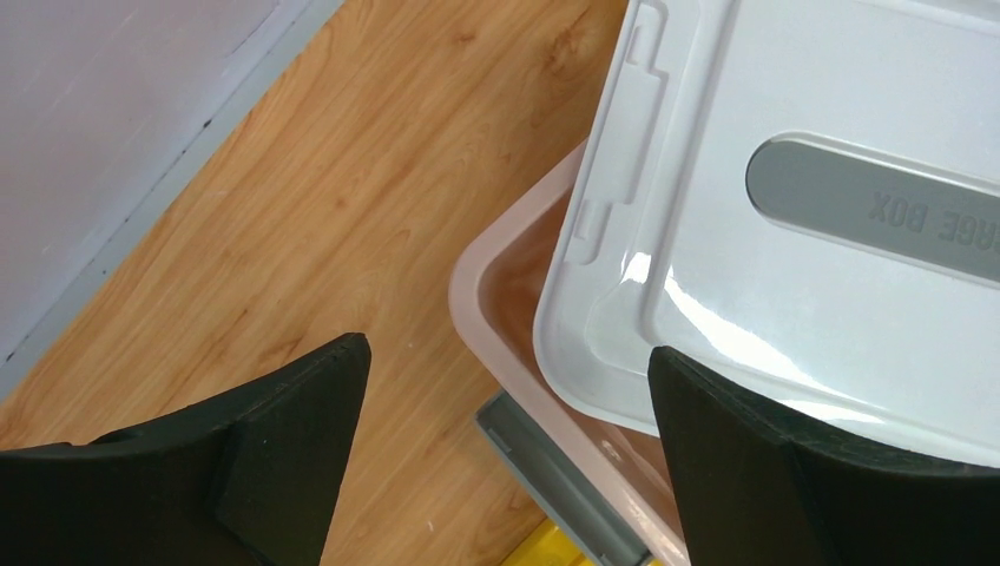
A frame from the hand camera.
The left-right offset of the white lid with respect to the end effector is 4.8 inches right.
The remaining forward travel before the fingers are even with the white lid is 1.6 inches.
